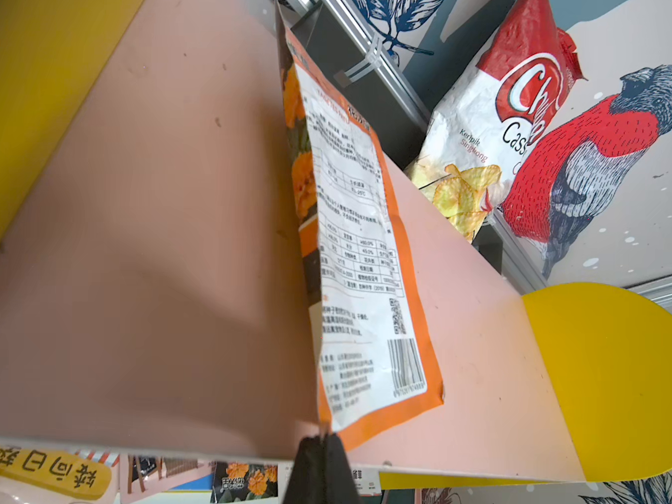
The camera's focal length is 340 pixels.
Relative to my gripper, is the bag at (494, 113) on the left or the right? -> right
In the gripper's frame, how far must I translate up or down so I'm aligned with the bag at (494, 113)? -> 61 mm up
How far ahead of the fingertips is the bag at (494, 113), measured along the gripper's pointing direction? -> approximately 263 mm
